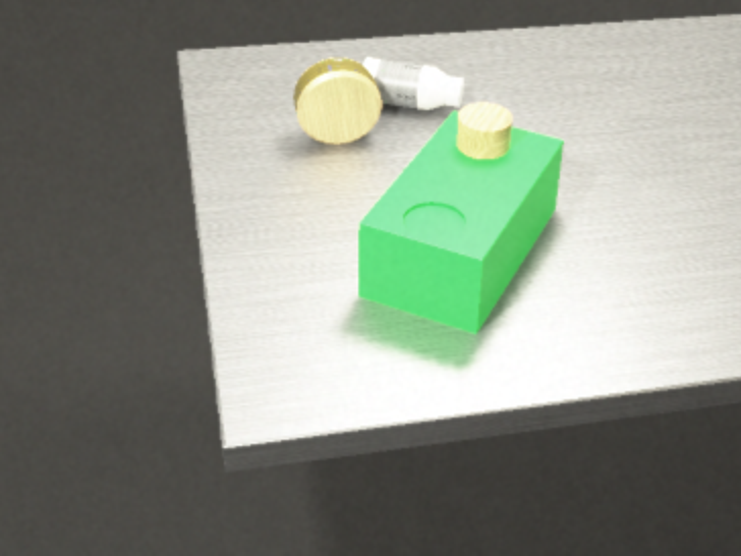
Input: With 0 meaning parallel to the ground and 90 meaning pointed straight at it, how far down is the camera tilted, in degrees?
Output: 39
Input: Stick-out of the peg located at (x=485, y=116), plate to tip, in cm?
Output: 3
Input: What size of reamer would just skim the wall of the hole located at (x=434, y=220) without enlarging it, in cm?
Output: 5
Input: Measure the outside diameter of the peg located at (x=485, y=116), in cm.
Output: 5
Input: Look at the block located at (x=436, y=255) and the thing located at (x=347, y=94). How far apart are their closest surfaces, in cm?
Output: 9
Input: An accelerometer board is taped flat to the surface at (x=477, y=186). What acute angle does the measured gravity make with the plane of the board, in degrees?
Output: 90
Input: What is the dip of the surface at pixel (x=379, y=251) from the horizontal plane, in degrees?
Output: 90
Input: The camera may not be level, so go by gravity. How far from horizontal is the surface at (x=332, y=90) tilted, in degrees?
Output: 89
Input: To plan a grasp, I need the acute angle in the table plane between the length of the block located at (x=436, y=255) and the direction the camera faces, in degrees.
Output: 25
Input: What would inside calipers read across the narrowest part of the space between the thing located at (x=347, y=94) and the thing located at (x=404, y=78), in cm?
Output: 3
